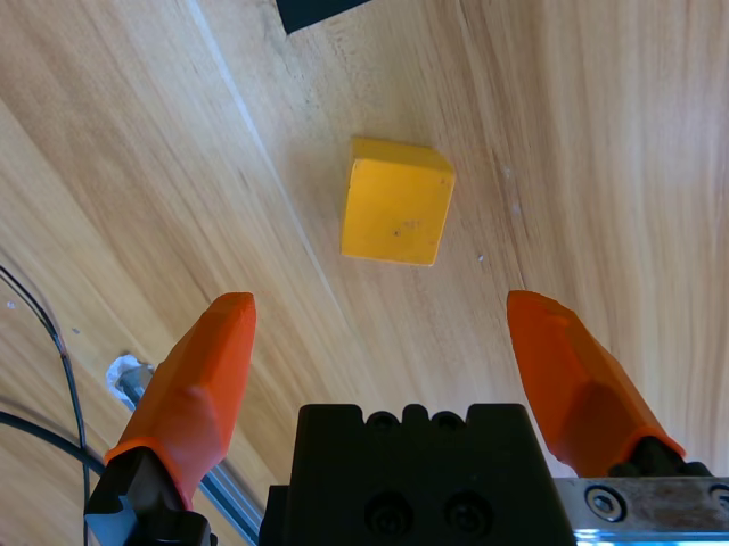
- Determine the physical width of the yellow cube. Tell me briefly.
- Maybe 39 millimeters.
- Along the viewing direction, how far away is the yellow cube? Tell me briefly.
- Maybe 167 millimeters.
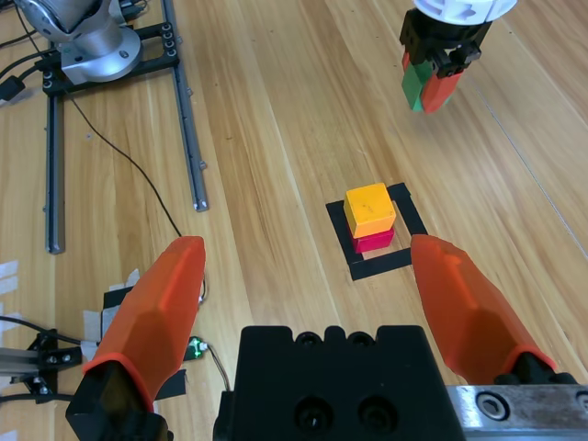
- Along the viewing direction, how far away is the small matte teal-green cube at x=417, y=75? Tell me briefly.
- Maybe 359 millimeters.
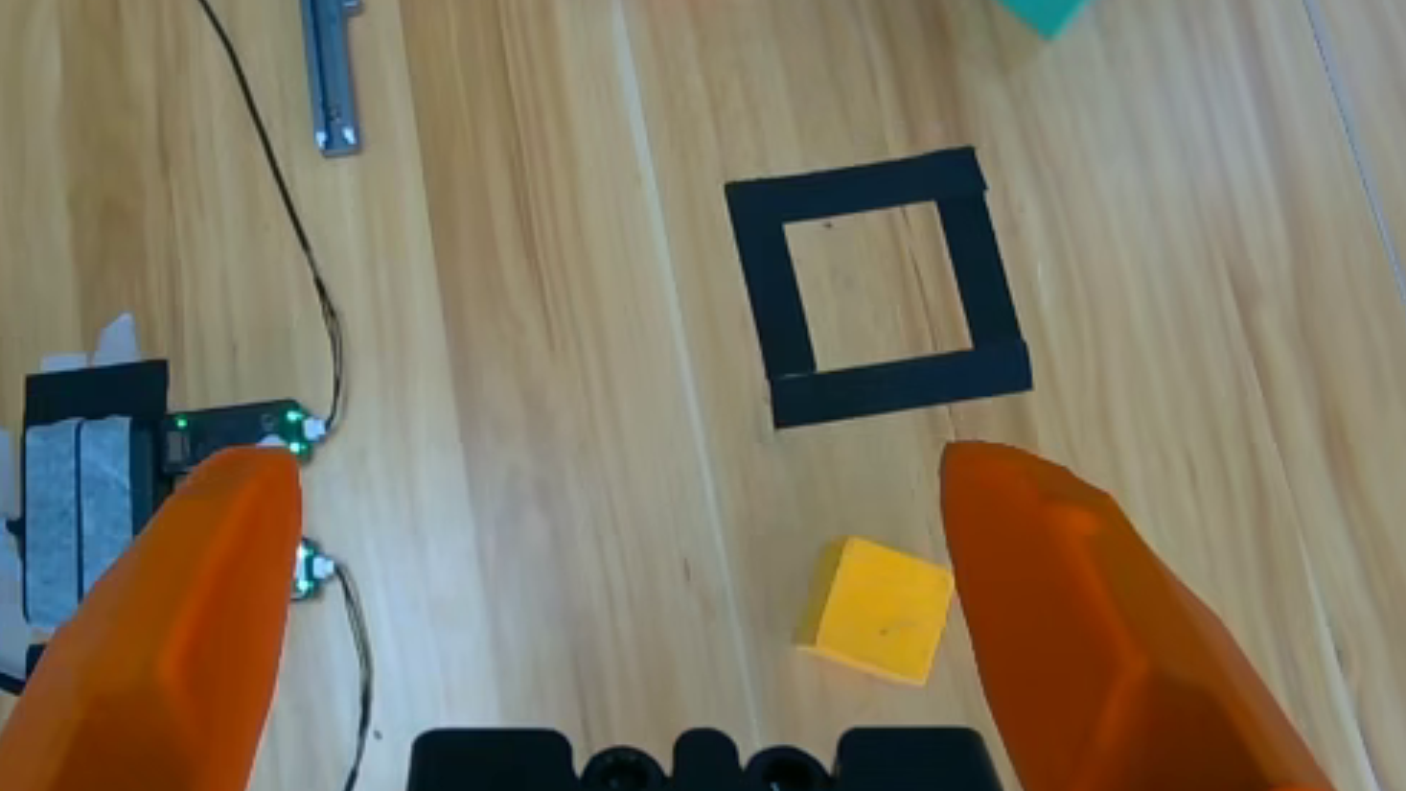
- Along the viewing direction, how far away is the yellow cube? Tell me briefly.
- Maybe 380 millimeters.
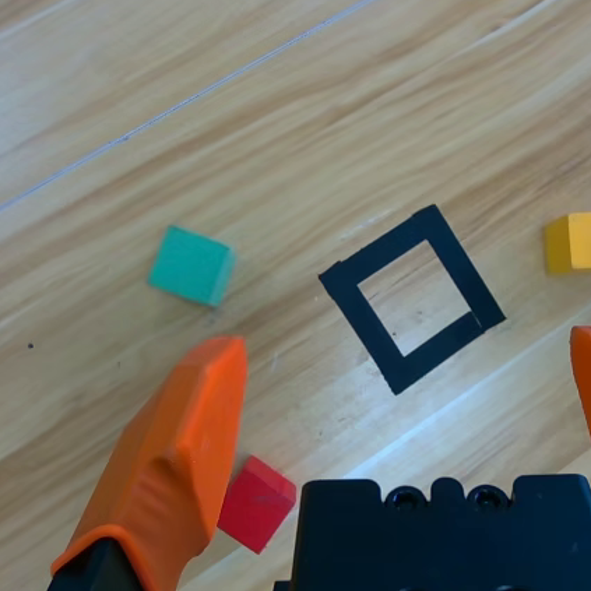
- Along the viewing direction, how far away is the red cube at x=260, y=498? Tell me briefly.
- Maybe 344 millimeters.
